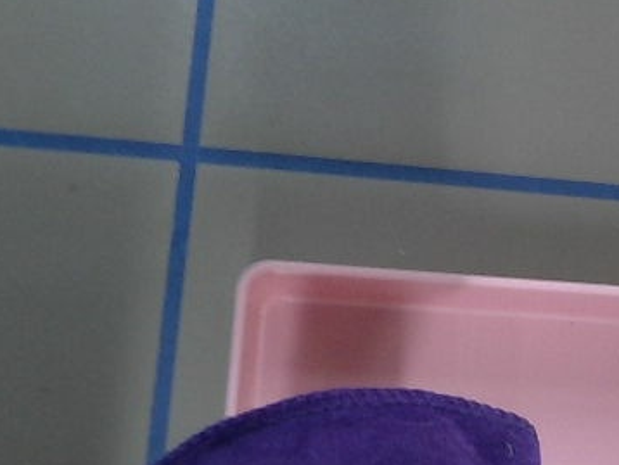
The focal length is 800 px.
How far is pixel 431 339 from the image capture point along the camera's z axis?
0.456 metres

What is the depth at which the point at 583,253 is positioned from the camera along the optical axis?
0.470m

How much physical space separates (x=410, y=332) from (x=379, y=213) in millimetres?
72

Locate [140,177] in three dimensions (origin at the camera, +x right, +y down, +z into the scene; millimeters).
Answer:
(-96, -32, 464)

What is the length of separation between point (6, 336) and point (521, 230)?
30.0 centimetres

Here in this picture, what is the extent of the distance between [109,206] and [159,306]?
0.210 ft

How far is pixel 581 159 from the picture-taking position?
0.478m

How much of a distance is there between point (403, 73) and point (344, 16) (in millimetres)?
49

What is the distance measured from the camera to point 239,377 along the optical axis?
36.2cm

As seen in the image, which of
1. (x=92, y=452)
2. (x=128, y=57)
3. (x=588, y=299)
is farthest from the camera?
(x=128, y=57)

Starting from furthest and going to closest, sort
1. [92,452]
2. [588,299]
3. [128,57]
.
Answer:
[128,57] > [92,452] > [588,299]

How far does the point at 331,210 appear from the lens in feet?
1.531

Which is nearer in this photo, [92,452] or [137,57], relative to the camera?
[92,452]

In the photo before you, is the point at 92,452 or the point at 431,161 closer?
the point at 92,452

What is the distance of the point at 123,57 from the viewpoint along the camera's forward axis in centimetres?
47.2

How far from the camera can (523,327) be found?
460mm

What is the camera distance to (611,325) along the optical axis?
0.462 m

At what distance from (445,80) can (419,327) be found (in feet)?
0.491

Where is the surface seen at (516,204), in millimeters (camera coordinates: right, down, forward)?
(123, -17, 472)

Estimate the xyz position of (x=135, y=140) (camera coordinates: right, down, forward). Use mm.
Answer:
(-99, -53, 467)

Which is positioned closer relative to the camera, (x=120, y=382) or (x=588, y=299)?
(x=588, y=299)

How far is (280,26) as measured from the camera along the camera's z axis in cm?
48.0

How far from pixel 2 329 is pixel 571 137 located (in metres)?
0.348
